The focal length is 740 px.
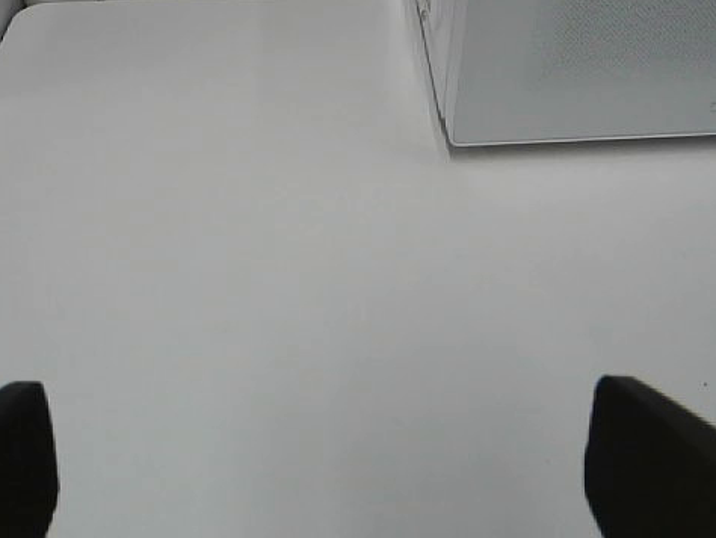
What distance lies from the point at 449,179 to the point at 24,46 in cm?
38.5

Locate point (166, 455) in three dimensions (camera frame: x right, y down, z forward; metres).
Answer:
(-0.095, 0.093, 0.373)

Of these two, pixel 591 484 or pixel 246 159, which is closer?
pixel 591 484

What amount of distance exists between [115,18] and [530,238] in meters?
0.41

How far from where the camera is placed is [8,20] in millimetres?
642

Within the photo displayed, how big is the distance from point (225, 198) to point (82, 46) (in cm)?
23.5

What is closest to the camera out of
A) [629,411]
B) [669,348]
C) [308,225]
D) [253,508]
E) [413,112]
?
[629,411]

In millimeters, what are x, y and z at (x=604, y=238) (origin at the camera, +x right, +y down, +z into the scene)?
(148, -19, 458)

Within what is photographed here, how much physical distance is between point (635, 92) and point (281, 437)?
11.86 inches

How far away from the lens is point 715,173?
494 millimetres

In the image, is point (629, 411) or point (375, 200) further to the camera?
point (375, 200)

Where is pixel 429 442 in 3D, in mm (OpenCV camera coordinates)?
(35, 86, 377)

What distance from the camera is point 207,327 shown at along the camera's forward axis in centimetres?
42.4

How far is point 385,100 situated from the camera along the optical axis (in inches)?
21.79

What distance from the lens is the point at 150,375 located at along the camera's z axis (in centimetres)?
40.3

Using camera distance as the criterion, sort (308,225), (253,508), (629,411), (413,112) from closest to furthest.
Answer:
(629,411), (253,508), (308,225), (413,112)

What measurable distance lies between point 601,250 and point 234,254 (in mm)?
220

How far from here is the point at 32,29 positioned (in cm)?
63.3

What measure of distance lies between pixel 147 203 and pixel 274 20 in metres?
0.23

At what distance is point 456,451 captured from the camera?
0.37 meters

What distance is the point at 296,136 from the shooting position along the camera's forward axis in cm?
53.0

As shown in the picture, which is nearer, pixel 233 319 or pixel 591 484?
pixel 591 484

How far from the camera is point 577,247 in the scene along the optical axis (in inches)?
17.82
